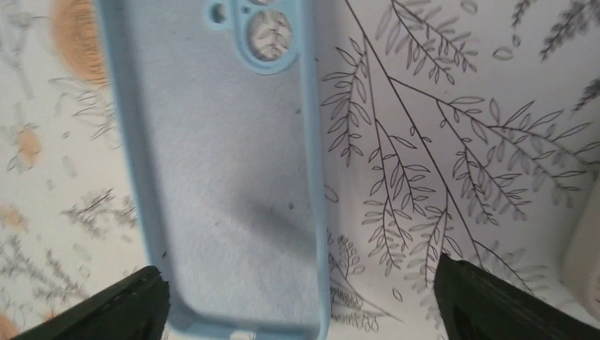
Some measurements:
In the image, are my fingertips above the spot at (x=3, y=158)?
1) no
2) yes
1
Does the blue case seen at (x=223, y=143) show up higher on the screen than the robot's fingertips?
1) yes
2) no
1
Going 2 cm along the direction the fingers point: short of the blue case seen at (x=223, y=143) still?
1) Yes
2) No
1
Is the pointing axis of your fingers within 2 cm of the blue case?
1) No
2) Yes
1
